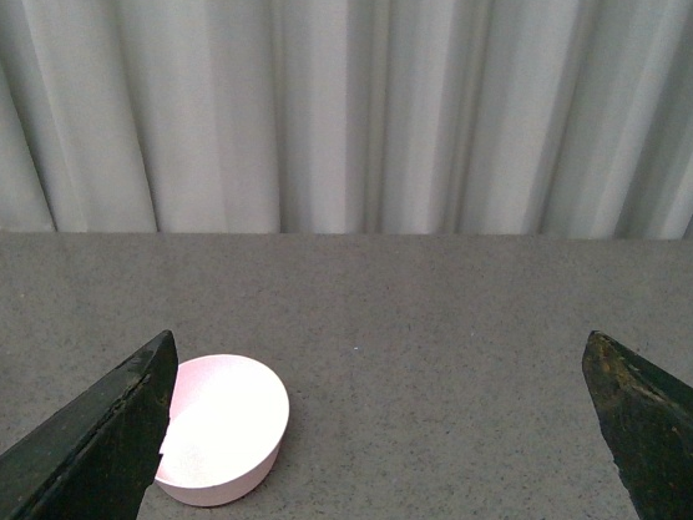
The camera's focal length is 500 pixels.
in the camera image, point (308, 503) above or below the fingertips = below
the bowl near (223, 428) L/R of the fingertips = left
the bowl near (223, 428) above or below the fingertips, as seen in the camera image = below
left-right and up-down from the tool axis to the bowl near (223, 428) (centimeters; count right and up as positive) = -10.0, -29.2
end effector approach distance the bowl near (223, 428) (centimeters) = 20.9
